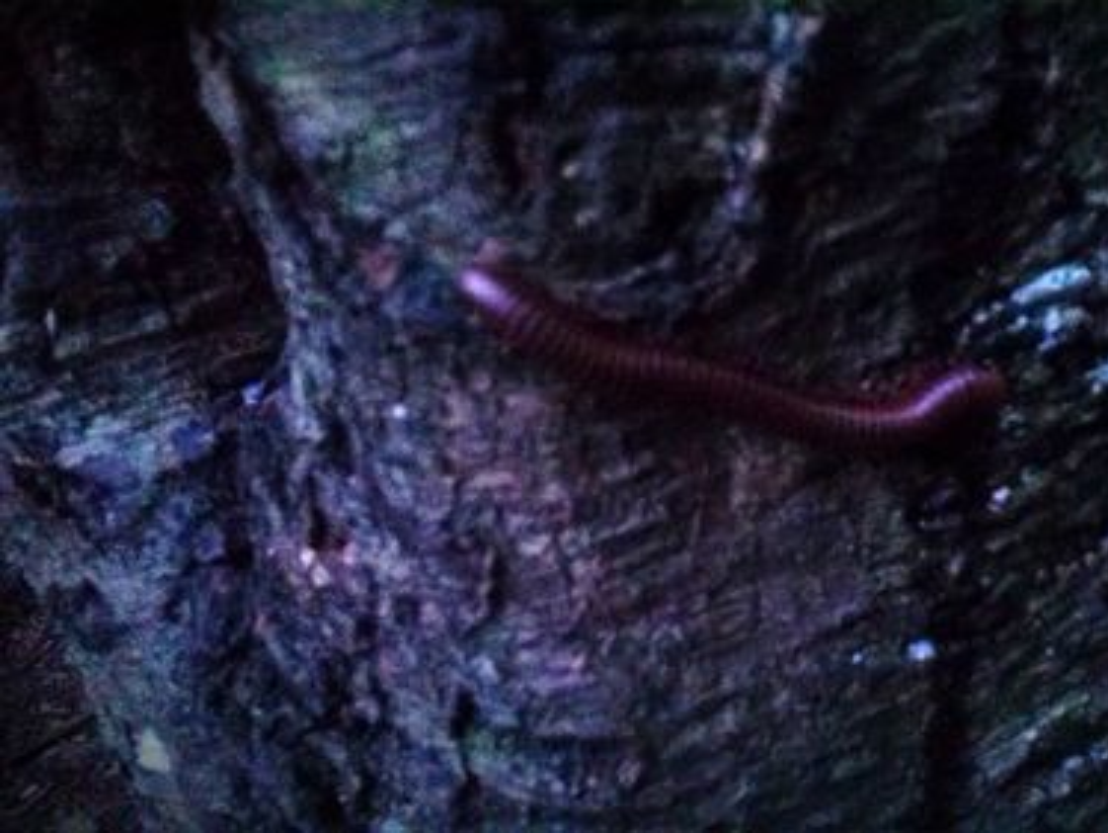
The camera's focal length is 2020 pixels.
> Hey, how wide's the millipede body segment?
1.2 centimetres
> Tell me how long the millipede body segment is, end to end.
13.5 centimetres
> What's the camera's distance to the millipede body segment?
50.5 centimetres
